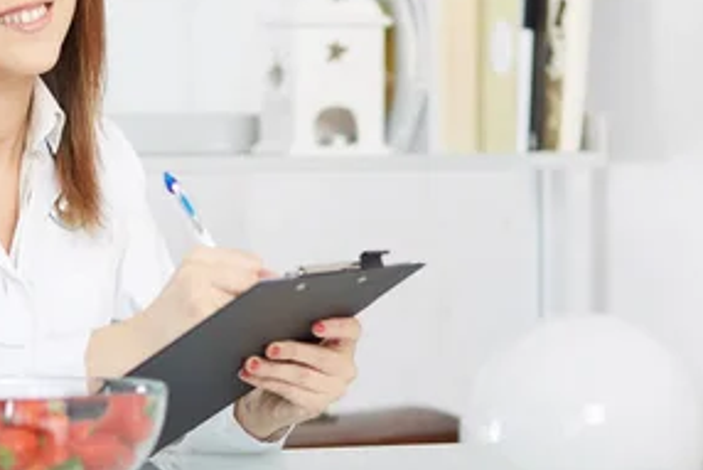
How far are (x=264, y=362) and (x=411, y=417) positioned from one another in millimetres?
1582

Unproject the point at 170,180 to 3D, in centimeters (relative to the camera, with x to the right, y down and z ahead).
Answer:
(-16, -5, 184)

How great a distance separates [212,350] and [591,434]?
1.05 meters

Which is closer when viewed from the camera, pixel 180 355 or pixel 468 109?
pixel 180 355

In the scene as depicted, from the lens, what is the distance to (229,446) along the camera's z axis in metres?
1.87

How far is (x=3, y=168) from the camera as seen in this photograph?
2.23 m

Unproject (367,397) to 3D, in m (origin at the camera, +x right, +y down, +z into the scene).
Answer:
(0.03, 0.27, 3.55)

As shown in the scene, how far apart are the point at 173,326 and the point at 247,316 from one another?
0.68ft

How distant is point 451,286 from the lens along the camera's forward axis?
3586 mm

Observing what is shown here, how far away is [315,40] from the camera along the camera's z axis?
10.1 ft

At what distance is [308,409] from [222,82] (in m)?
1.60

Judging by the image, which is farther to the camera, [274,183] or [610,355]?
[274,183]

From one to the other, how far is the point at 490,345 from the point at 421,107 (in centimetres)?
59

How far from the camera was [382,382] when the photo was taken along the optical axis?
11.7 ft

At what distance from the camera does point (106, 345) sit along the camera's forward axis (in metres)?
1.91

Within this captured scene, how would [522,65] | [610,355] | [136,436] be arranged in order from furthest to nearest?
1. [522,65]
2. [610,355]
3. [136,436]

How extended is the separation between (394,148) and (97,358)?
4.35 ft

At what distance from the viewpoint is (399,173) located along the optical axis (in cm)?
355

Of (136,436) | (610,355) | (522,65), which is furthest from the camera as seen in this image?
(522,65)

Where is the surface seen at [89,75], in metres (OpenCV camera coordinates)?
(-0.28, -0.17, 2.28)

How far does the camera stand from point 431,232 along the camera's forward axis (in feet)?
11.7

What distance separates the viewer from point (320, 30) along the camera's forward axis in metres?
3.09
